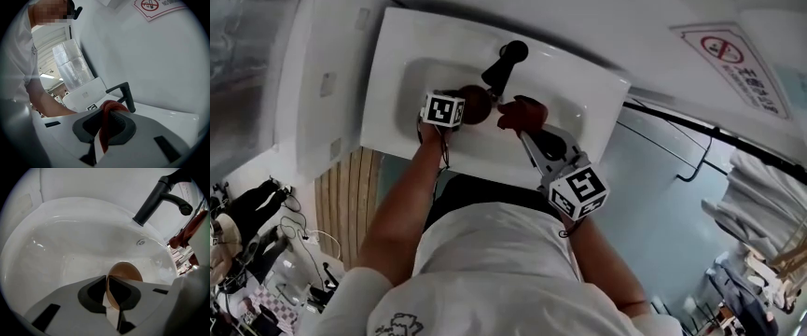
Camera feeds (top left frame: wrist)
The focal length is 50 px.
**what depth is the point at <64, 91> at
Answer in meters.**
4.334 meters

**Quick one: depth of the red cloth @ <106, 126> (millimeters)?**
88 millimeters

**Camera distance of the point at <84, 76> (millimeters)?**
565 millimeters

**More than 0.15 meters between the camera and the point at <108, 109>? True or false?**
false

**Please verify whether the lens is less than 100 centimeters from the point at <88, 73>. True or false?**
true

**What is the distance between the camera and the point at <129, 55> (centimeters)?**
21.6 centimeters

